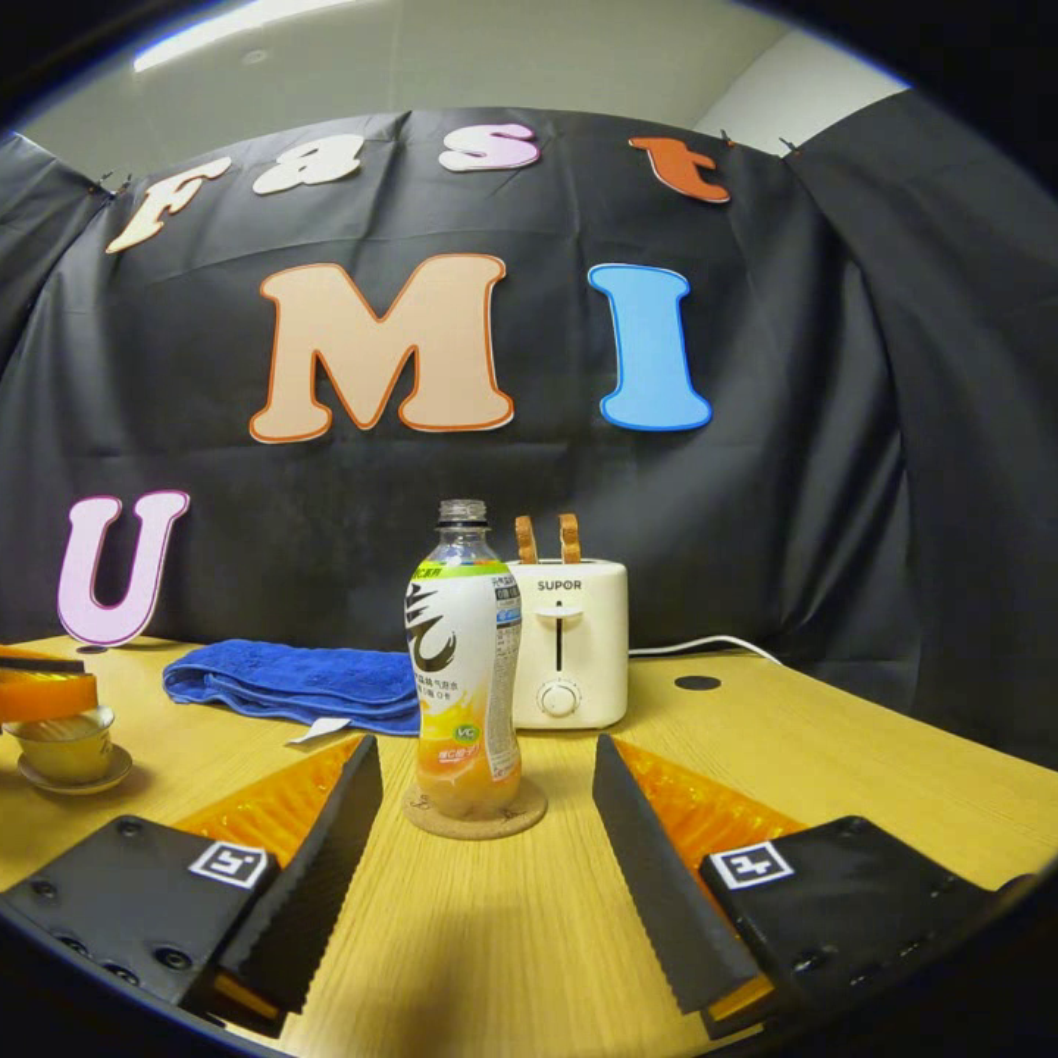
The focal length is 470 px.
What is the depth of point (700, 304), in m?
0.66
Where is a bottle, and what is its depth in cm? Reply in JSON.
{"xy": [460, 592], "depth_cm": 24.2}
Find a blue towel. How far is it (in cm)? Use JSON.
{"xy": [303, 685], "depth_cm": 44.7}
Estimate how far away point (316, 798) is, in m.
0.10
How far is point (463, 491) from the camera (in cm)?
67.8
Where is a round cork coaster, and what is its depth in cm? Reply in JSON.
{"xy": [526, 810], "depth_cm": 25.9}
